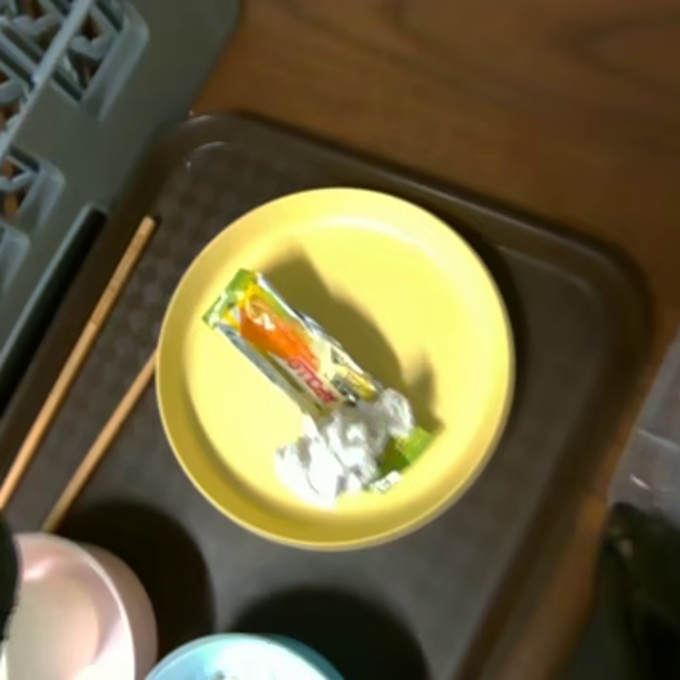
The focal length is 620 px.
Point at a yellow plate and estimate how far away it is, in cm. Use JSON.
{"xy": [361, 257], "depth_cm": 33.3}
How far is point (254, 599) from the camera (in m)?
0.322
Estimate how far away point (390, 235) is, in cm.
32.8
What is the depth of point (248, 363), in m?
0.342
